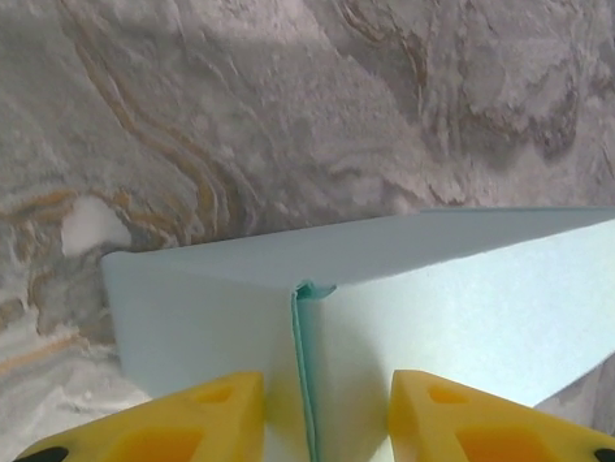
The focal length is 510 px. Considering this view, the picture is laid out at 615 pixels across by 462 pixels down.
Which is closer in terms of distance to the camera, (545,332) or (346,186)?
(545,332)

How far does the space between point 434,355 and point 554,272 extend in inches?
2.06

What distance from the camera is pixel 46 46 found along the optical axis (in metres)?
0.151

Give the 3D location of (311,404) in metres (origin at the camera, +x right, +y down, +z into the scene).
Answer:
(0.001, 0.030, 0.089)

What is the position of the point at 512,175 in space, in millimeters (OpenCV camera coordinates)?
(149, -41, 364)

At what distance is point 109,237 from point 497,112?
281 millimetres

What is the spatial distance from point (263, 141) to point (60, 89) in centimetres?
7.8

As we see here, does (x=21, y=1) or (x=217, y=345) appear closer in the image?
(x=217, y=345)

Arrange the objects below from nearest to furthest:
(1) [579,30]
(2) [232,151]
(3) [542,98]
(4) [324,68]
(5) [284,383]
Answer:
(5) [284,383], (2) [232,151], (4) [324,68], (3) [542,98], (1) [579,30]

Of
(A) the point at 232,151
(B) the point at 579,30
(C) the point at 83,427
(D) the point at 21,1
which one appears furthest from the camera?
(B) the point at 579,30

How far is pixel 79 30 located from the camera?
15.7cm

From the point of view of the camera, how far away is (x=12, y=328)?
146mm

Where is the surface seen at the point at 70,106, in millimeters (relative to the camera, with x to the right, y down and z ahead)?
(-73, -38, 156)

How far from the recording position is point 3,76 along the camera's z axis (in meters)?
0.143

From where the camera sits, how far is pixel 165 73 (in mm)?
178

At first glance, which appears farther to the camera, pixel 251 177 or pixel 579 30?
pixel 579 30

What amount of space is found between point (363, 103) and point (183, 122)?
0.332 feet

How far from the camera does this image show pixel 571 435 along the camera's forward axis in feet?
0.216

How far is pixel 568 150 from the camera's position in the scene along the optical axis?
44.0cm

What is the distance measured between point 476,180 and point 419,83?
82 millimetres

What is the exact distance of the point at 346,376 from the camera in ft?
0.295

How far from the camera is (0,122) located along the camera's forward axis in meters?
0.143

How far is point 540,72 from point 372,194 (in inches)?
9.43
